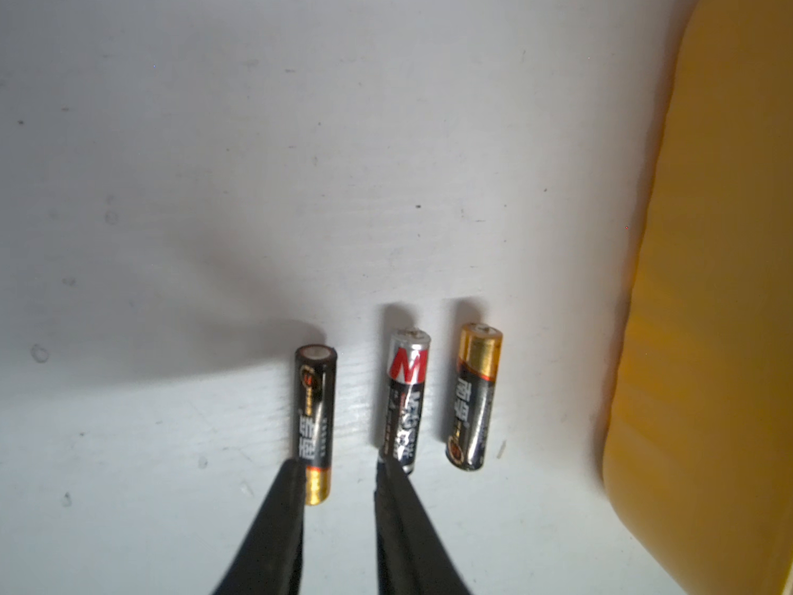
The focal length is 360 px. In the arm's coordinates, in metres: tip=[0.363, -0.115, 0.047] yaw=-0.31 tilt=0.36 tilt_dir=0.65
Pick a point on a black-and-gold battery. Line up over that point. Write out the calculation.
Black-and-gold battery: pixel (316, 427)
Spot straight below the gripper: (330, 426)
Offset right in the picture ≈ -0.004 m
Offset up in the picture ≈ 0.001 m
Picture right, in the arm's axes = (cos(yaw), sin(yaw)) = (cos(-0.31), sin(-0.31)) = (0.952, -0.305)
Picture up, in the arm's axes = (-sin(yaw), cos(yaw)) = (0.305, 0.952)
Move = offset right · picture right + offset up · picture up = -0.004 · (0.952, -0.305) + 0.001 · (0.305, 0.952) = (-0.004, 0.002) m
Target = tip + move = (0.363, -0.115) + (-0.004, 0.002) = (0.359, -0.113) m
Length of the move = √((-0.004)² + 0.002²) = 0.004 m
Already lined up (within 0.02 m)? 0.004 < 0.02, so yes
